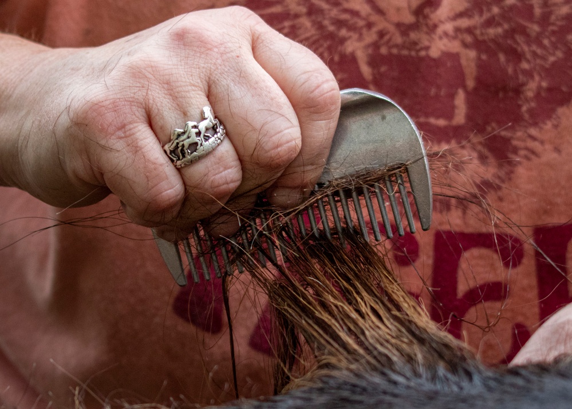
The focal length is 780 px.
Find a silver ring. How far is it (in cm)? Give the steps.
Pixel: (195, 139)
Edges: (169, 158), (220, 121)
Apparent span = √((220 - 169)² + (158 - 121)²) = 63 px
Real span ≈ 2.0 cm
Distance = focal length × real span / apparent span = 780 × 2.0 / 63 = 24.8 cm
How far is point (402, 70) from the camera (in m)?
0.351
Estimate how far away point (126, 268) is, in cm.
35.8
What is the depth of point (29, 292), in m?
0.364
